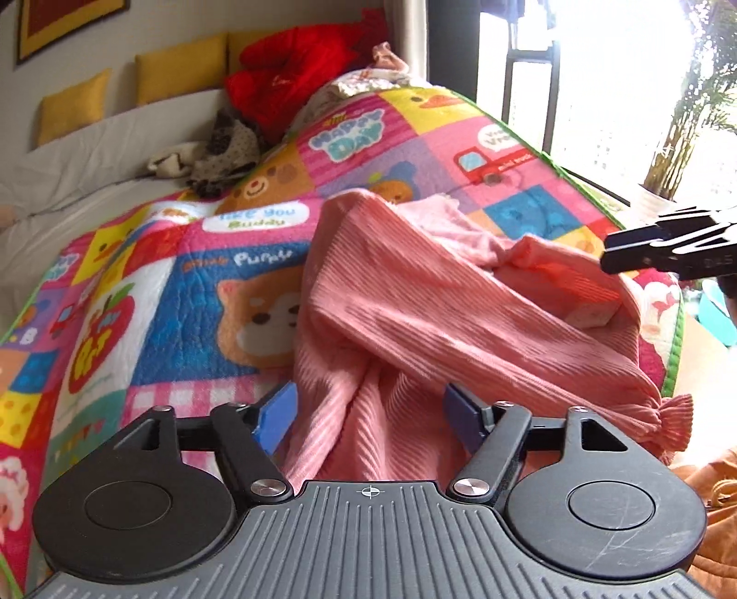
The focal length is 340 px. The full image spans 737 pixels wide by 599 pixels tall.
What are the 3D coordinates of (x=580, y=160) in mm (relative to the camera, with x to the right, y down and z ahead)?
(1717, -1174, 2243)

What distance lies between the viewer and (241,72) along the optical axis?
0.942 meters

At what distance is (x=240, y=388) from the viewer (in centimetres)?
22.1

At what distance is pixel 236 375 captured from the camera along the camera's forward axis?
0.229 metres

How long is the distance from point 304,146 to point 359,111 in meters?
0.125

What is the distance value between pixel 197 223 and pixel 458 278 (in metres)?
0.363

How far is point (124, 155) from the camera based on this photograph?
3.066 feet

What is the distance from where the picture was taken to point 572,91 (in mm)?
2035

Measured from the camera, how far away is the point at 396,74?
0.785 m

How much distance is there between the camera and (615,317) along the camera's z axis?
0.212 meters

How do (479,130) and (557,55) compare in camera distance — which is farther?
(557,55)

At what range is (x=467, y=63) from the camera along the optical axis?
1.012 metres

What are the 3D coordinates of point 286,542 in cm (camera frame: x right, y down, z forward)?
(-1.4, 3.9, 4.6)

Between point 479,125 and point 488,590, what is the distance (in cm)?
60.1

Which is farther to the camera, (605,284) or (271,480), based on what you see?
(605,284)

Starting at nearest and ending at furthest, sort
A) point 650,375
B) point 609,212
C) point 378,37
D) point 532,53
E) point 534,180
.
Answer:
point 650,375
point 609,212
point 534,180
point 378,37
point 532,53

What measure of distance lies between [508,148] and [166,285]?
1.638 ft
